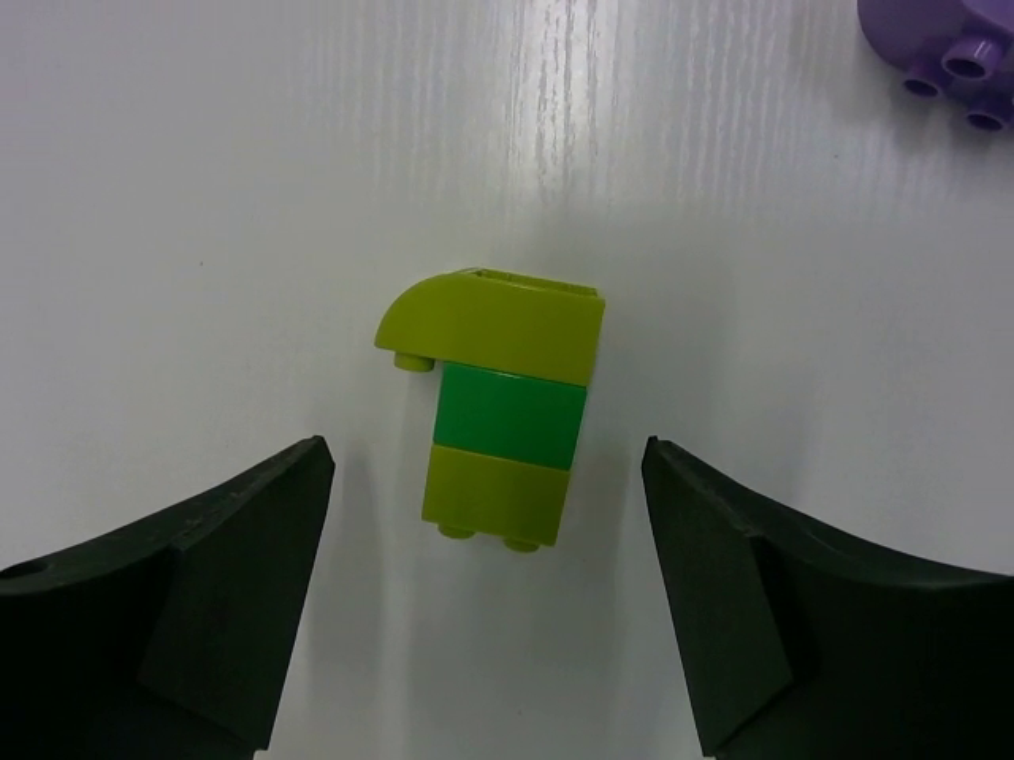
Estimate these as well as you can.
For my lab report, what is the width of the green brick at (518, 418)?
1.9 cm

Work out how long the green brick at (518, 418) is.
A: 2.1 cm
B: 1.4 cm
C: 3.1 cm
C

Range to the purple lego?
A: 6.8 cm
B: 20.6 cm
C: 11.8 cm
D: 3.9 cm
C

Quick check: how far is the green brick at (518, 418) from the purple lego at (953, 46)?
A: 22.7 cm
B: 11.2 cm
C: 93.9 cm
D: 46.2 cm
B

